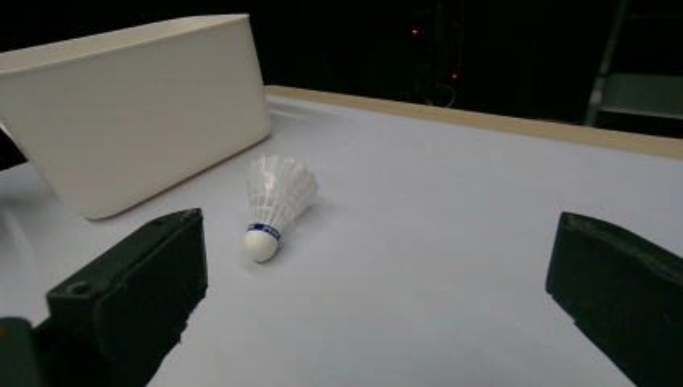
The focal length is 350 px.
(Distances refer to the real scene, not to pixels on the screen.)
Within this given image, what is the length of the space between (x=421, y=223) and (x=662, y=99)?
1553 millimetres

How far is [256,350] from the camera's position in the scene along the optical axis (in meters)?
0.203

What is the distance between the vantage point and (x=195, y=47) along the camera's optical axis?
0.347 metres

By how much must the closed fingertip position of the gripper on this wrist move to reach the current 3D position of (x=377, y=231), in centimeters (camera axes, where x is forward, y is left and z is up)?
(16.3, -2.0, -2.3)

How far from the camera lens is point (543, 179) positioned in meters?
0.302

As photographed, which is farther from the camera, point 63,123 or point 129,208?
point 129,208

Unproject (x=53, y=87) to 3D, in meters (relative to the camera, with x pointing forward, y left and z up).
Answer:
(0.276, 0.228, 0.084)

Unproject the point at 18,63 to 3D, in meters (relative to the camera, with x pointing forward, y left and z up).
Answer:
(0.382, 0.353, 0.142)

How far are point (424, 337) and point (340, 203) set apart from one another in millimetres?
148

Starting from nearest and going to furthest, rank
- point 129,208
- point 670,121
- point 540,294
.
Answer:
point 540,294, point 129,208, point 670,121

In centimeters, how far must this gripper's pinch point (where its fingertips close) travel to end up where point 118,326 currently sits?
7.4

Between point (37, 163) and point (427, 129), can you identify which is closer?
point (37, 163)

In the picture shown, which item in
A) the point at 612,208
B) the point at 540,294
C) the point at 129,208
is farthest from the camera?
the point at 129,208

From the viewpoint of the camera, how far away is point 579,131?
14.66 inches

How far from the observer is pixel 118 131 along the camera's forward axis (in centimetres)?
31.9

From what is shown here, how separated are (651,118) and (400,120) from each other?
54.59 inches

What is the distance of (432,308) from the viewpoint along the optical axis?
209 mm

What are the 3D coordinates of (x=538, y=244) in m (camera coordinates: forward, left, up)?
(0.240, -0.136, -0.035)

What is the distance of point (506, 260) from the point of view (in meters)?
0.232

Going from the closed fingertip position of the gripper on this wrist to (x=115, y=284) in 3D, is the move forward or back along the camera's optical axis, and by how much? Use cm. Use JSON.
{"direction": "back", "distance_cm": 5.8}

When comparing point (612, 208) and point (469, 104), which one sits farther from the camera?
point (469, 104)

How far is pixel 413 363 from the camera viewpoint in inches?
7.20

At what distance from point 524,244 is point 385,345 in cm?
12.3

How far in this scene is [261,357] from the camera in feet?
0.652

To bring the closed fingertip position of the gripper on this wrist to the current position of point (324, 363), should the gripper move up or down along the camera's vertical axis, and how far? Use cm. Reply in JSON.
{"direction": "down", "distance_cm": 8.6}

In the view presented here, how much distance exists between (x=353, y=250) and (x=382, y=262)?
25 millimetres
